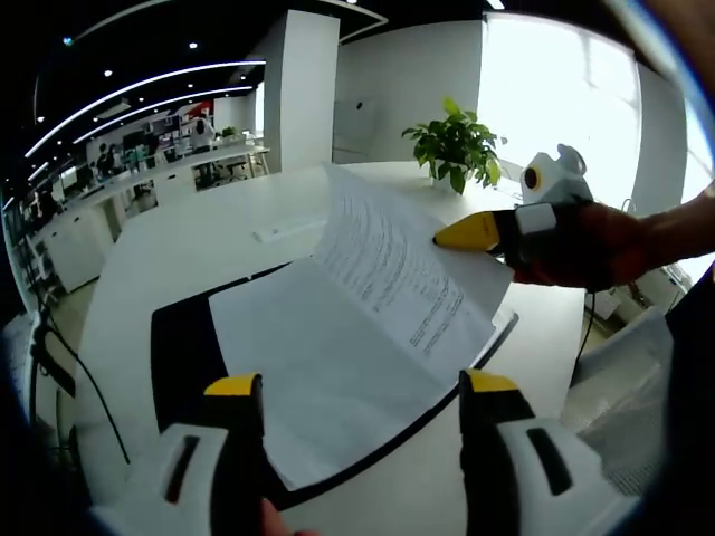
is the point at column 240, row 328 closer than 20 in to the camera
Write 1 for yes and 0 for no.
1
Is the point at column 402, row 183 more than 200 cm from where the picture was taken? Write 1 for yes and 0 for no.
0
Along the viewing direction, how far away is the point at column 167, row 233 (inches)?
18.7 in
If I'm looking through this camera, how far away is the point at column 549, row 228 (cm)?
13.1 cm
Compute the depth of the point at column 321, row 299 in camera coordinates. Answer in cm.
31.5 cm
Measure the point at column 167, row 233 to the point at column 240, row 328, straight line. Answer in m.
0.458 m
